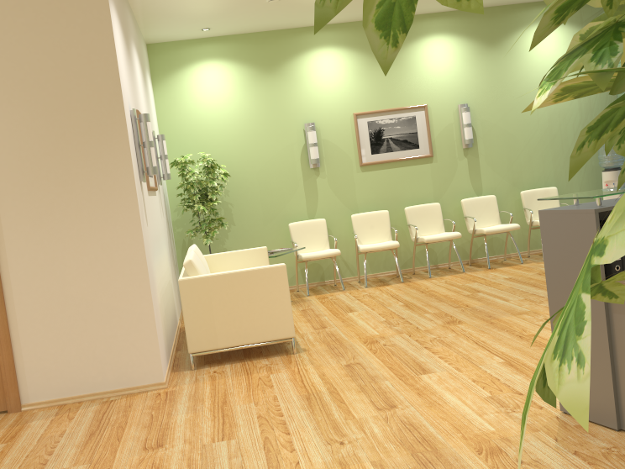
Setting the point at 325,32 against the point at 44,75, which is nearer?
the point at 44,75

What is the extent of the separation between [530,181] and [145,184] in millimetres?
5802

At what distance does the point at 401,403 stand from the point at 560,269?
1277mm

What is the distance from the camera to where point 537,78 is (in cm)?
1005

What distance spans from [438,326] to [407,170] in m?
3.83

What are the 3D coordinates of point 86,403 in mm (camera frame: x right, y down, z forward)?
(-1635, 1222, 5354)

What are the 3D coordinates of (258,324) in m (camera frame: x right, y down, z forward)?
(-0.44, 0.72, 6.01)

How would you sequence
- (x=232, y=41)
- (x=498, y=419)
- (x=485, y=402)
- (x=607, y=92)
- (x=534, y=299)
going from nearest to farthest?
(x=498, y=419)
(x=485, y=402)
(x=534, y=299)
(x=232, y=41)
(x=607, y=92)

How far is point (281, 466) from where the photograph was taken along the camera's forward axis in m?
3.70

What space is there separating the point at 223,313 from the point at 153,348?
27.6 inches

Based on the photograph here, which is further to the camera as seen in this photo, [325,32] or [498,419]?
[325,32]

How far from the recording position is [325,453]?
3.80 m

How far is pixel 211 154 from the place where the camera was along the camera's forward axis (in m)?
9.51

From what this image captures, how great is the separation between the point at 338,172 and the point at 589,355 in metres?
9.53

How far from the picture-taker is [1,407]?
5.37m

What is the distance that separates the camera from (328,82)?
9674 mm

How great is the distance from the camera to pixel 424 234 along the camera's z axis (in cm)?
970

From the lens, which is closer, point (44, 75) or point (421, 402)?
point (421, 402)

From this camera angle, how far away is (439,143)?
992 centimetres

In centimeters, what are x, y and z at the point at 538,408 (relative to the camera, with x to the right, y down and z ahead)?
(122, 94, 408)

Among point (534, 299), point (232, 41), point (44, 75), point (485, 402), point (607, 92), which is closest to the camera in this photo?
point (485, 402)

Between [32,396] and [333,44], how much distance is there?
6.07 meters

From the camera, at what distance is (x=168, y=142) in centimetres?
943
